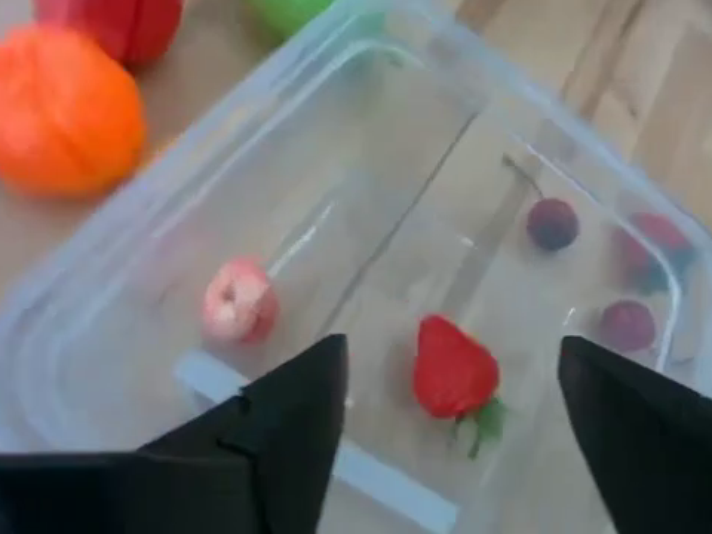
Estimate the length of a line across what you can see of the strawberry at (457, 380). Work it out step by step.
Physical size ≈ 2.9 cm
Edges: (427, 409), (487, 353)
Size in the image = √((487 − 427)² + (409 − 353)²) = 82 px
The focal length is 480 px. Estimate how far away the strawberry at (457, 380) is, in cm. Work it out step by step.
Depth = focal length × physical size / size in the image = 480 × 2.9 / 82 = 17.0 cm
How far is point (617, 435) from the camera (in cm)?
8.2
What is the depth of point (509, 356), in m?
0.209
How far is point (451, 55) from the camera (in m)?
0.167
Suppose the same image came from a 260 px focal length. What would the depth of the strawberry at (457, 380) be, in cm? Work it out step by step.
Depth = focal length × physical size / size in the image = 260 × 2.9 / 82 = 9.2 cm
